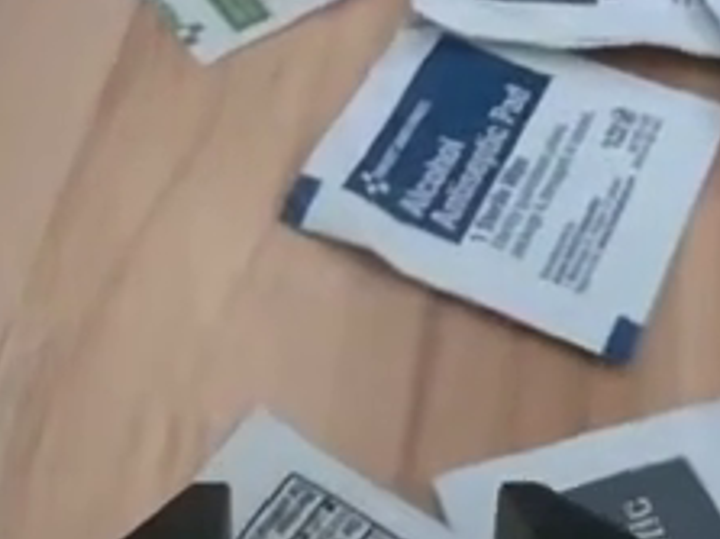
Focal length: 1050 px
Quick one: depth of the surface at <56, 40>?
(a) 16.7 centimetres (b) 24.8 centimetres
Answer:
a
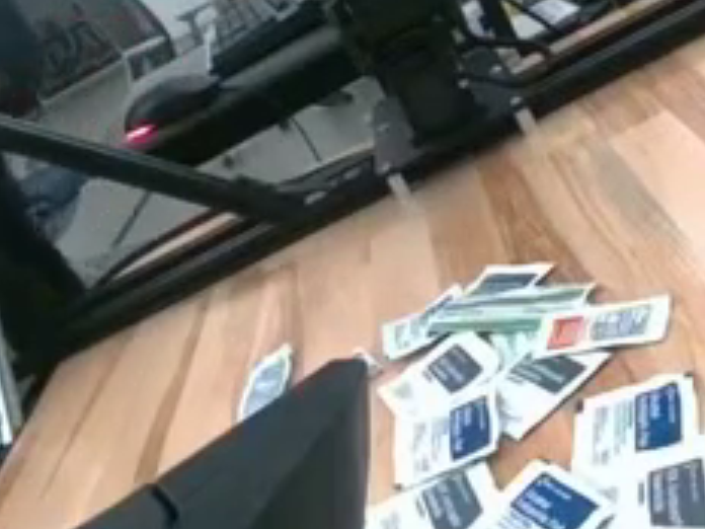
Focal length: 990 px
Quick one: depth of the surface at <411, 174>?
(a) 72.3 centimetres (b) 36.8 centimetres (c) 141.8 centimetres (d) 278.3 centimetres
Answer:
a
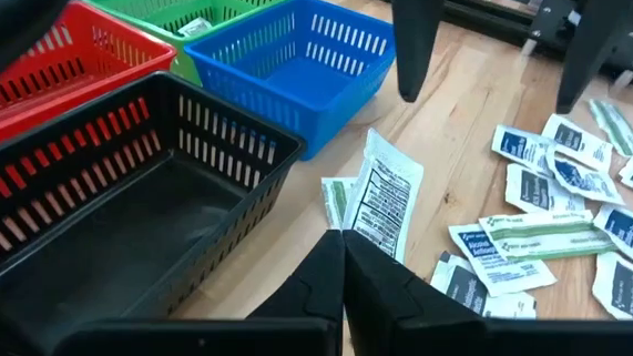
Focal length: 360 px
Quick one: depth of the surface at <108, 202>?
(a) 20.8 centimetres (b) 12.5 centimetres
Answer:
a
